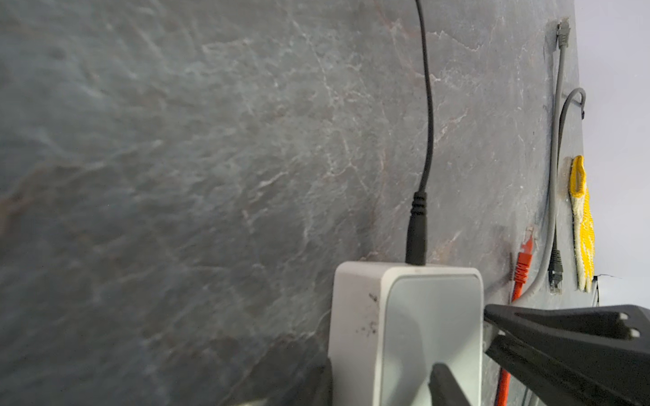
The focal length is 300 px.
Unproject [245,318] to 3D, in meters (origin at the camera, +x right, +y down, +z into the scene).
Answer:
(-0.020, 0.029, 0.085)

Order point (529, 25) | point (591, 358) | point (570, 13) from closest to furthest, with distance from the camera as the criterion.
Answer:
point (591, 358) → point (529, 25) → point (570, 13)

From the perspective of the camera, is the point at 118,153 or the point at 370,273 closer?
the point at 118,153

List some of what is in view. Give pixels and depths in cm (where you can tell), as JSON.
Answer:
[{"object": "black power lead", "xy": [416, 235]}, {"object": "switch", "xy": [403, 319], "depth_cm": 9.1}]

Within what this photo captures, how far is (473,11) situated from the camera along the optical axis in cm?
18.4

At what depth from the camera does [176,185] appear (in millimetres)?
77

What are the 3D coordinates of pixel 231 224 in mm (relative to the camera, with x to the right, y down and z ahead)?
(-23, 5, 84)

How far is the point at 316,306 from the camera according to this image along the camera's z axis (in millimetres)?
100

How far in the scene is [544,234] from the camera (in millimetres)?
283

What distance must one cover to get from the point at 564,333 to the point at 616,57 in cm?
58.7

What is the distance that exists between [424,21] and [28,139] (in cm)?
15.0

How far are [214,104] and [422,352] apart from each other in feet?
0.303

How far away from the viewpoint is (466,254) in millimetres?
168

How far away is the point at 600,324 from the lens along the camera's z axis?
133mm

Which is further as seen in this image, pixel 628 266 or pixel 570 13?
pixel 628 266

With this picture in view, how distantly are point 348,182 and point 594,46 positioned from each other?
0.628 meters

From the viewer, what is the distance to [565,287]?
344 mm

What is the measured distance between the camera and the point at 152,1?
0.075m
